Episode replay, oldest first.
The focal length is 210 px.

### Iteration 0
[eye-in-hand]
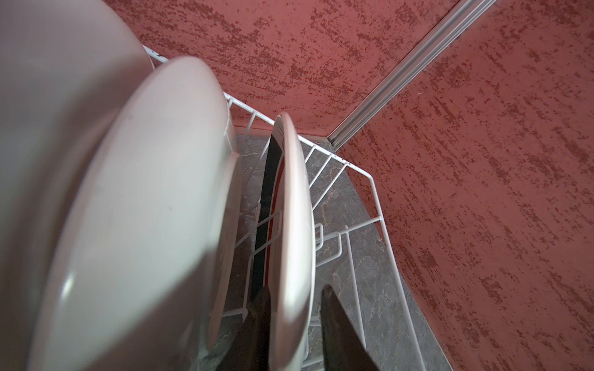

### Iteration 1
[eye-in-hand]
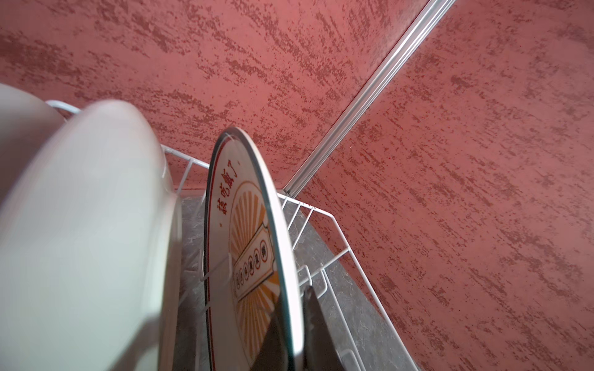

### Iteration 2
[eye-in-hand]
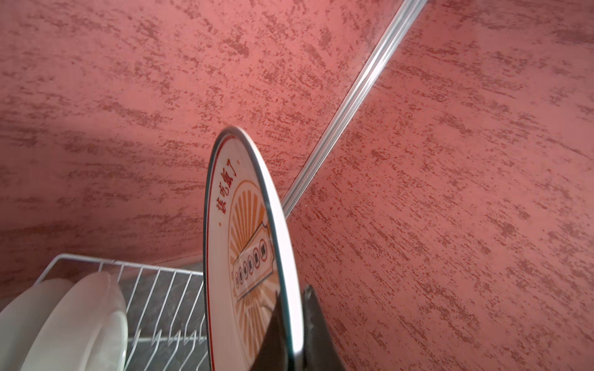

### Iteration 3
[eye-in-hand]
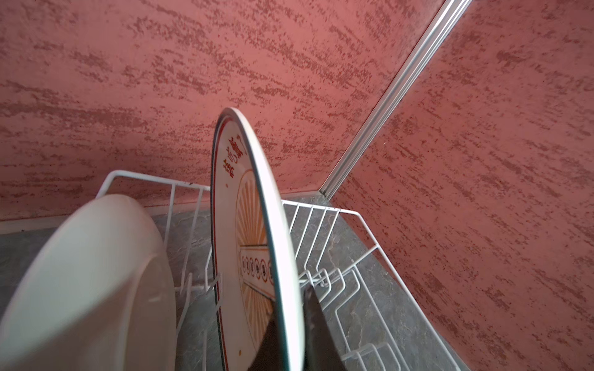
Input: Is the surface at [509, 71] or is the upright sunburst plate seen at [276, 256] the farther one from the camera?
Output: I'd go with the surface at [509, 71].
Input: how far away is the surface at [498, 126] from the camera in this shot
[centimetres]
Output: It's 40.3 centimetres away.
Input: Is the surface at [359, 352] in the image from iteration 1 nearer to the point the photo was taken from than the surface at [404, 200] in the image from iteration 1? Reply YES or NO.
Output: YES.
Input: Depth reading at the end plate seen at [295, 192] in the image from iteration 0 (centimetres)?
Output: 7.9 centimetres or so.
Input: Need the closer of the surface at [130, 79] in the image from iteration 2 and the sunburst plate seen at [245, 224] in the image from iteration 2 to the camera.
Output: The sunburst plate seen at [245, 224] in the image from iteration 2.
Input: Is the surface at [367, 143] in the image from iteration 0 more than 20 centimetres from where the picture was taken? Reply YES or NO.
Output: YES.
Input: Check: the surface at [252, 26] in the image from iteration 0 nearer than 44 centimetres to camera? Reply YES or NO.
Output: YES.
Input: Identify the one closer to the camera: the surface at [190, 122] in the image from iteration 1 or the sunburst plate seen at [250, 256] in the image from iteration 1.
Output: The sunburst plate seen at [250, 256] in the image from iteration 1.
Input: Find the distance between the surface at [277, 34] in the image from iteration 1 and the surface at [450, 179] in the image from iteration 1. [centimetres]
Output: It's about 43.9 centimetres.
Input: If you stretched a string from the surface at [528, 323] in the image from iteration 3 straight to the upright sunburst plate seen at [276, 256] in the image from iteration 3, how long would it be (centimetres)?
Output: It comes to 58.3 centimetres.
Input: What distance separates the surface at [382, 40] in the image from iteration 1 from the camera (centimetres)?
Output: The camera is 43.8 centimetres from the surface at [382, 40] in the image from iteration 1.
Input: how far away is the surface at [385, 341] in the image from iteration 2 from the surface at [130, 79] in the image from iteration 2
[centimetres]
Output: approx 69.2 centimetres
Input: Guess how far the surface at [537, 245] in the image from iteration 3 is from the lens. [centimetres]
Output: Looks like 37.1 centimetres.
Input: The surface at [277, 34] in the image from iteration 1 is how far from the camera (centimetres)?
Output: The surface at [277, 34] in the image from iteration 1 sits about 27.1 centimetres away.
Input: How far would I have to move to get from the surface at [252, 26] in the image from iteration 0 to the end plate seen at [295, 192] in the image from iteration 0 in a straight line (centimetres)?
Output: Approximately 24.4 centimetres.
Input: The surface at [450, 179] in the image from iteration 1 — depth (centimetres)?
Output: Approximately 44.9 centimetres.
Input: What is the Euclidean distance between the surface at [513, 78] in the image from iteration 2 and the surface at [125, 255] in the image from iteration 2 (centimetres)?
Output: Close to 82.8 centimetres.
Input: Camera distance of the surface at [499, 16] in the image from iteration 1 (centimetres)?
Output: I'd say 41.7 centimetres.
